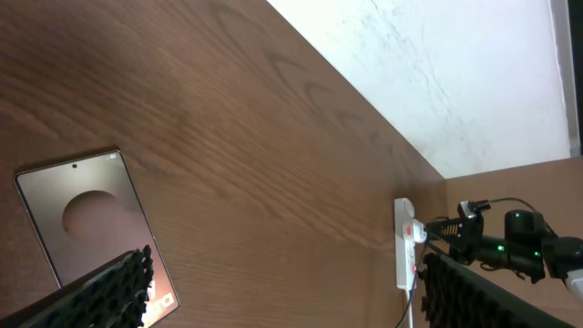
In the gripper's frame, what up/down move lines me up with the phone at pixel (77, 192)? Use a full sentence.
Shift 5.6 centimetres down.
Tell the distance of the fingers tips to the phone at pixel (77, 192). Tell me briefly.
Distance from the fingertips to the phone: 23.4 centimetres.
